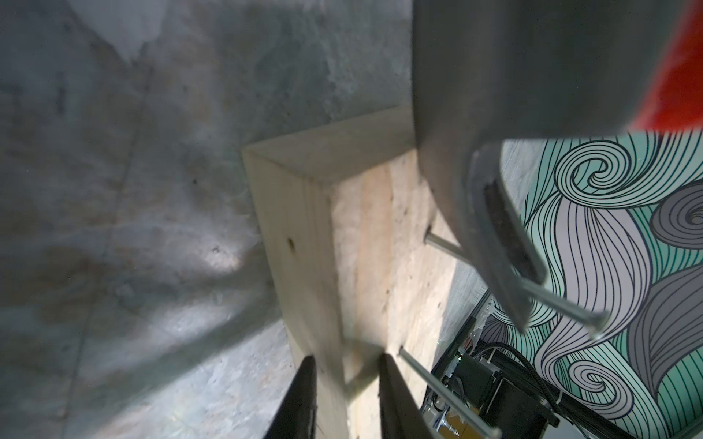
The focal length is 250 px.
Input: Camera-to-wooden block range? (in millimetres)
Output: ~72 mm
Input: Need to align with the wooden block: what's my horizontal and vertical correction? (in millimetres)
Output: right 11 mm; up 44 mm
